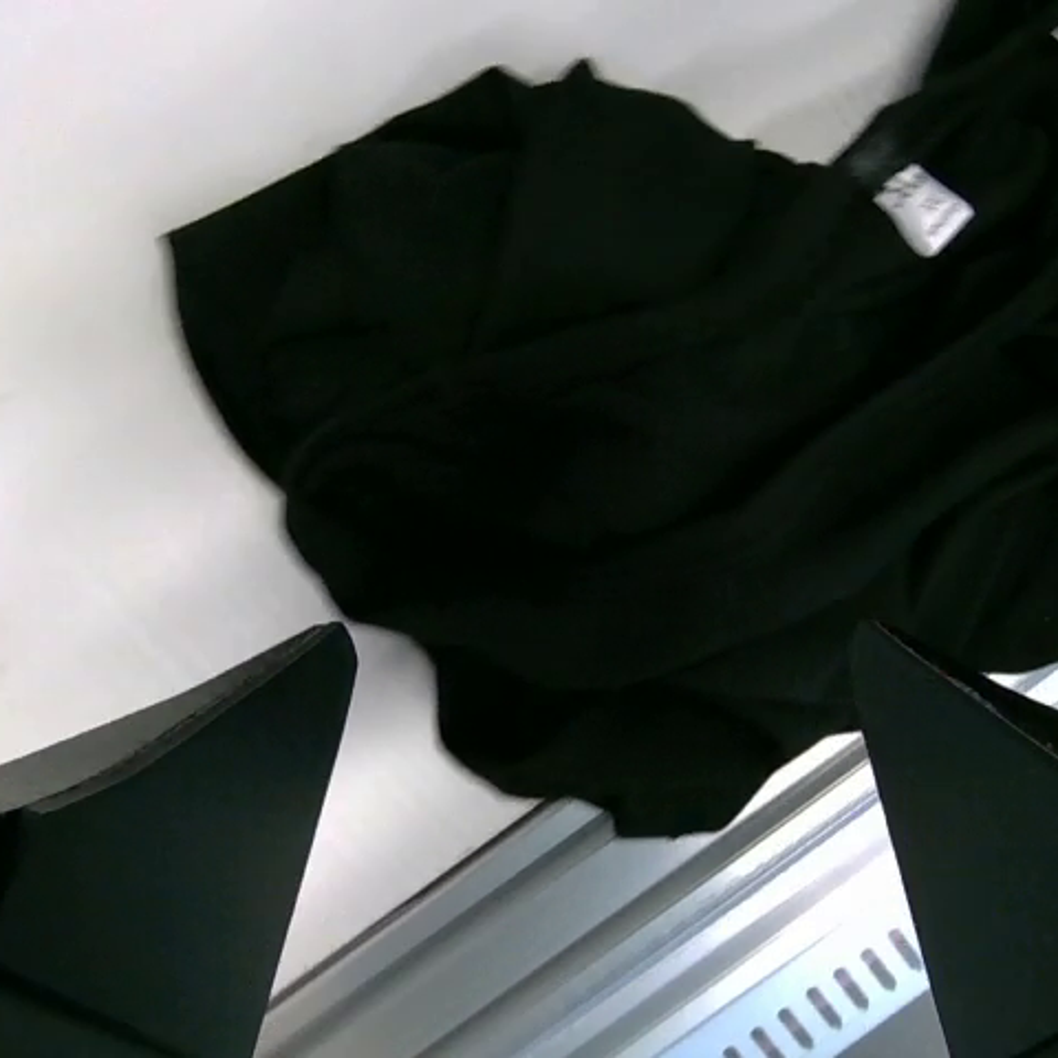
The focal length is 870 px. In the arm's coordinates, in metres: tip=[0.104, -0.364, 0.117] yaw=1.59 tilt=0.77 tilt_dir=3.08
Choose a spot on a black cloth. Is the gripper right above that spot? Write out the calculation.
Black cloth: at (616, 408)
Spot straight below the gripper: (586, 586)
Offset right in the picture: about 0.008 m
Offset up in the picture: about 0.042 m
Picture right, in the arm's axes = (cos(yaw), sin(yaw)) = (cos(1.59), sin(1.59)) = (-0.019, 1.000)
Picture up, in the arm's axes = (-sin(yaw), cos(yaw)) = (-1.000, -0.019)
Move = offset right * picture right + offset up * picture up = 0.008 * (-0.019, 1.000) + 0.042 * (-1.000, -0.019) = (-0.042, 0.007) m
New position = tip + move = (0.104, -0.364) + (-0.042, 0.007) = (0.062, -0.357) m
Length of the move = sqrt((-0.042)^2 + 0.007^2) = 0.043 m
Lined up (within 0.02 m)? 0.043 >= 0.02, so no
